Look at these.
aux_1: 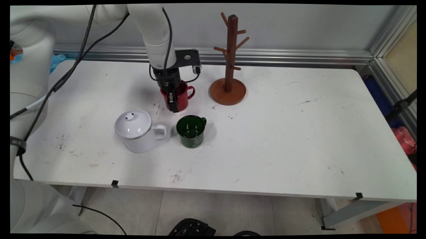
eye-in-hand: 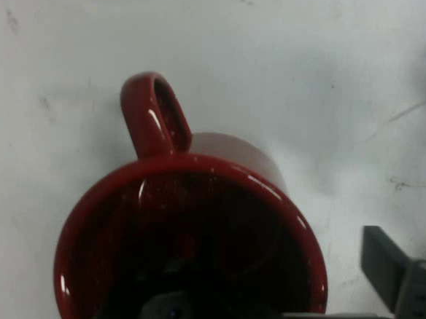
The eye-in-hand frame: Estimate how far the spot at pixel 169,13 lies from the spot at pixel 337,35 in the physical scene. Roughly 8.5 centimetres in a straight line.
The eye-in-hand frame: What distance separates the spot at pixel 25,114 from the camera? About 24.3 centimetres.
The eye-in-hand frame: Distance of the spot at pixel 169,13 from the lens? Somewhere near 22.6 centimetres.
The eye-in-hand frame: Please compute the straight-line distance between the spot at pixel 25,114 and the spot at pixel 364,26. About 18.3 centimetres apart.
